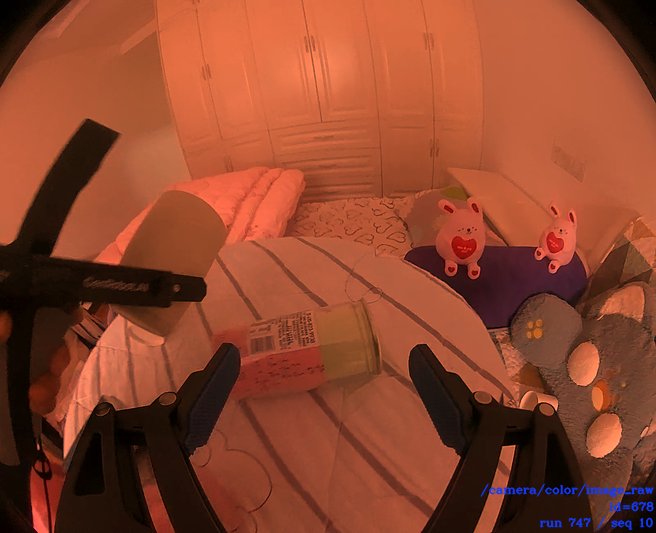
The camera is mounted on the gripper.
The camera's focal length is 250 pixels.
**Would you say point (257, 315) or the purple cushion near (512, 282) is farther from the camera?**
purple cushion near (512, 282)

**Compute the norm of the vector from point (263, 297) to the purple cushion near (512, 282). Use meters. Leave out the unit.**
0.553

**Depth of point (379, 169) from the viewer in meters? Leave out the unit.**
1.719

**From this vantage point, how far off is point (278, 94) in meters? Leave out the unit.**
1.424

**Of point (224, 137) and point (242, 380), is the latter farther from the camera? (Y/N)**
N

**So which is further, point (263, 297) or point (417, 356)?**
point (263, 297)

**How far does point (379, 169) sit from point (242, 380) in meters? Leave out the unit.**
1.852

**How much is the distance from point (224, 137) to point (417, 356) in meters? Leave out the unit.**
2.124

